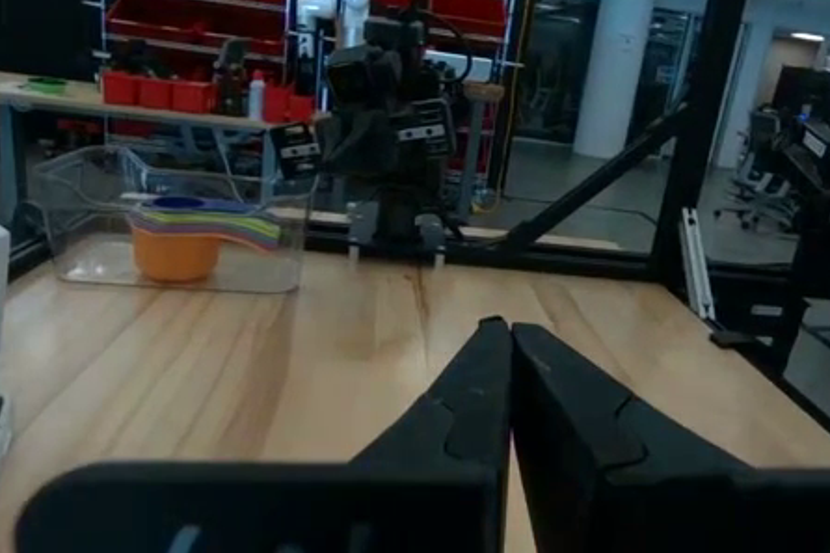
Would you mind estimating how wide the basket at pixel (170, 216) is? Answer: The basket at pixel (170, 216) is roughly 0.124 m across.
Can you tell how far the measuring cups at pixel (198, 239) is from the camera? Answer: Seen from the camera, the measuring cups at pixel (198, 239) lies at a depth of 0.597 m.
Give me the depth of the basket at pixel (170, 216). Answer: The distance between the lens and the basket at pixel (170, 216) is 0.583 m.
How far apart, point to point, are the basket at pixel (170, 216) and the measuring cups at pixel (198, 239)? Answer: Measured point to point, the basket at pixel (170, 216) and the measuring cups at pixel (198, 239) are 0.033 m apart.
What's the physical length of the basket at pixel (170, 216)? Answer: End to end, the basket at pixel (170, 216) spans about 0.248 m.
